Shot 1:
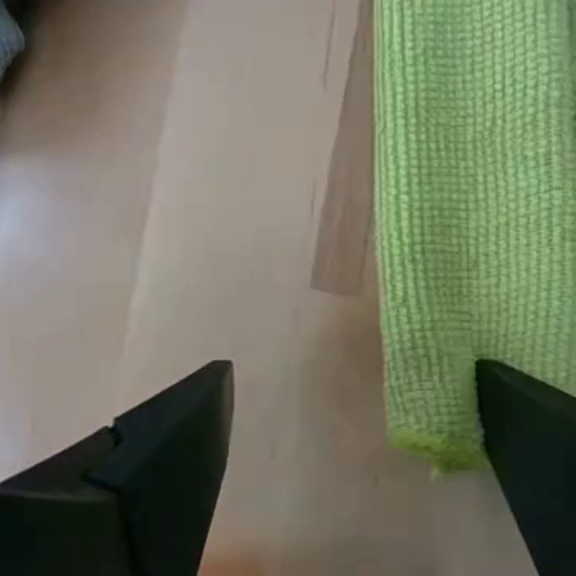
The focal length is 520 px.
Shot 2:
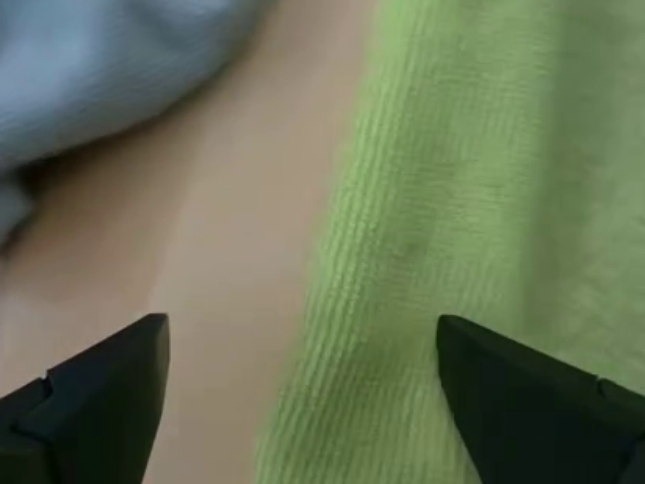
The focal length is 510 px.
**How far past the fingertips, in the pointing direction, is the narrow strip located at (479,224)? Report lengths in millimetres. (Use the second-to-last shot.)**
6 mm

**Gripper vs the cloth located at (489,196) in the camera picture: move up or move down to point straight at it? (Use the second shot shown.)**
up

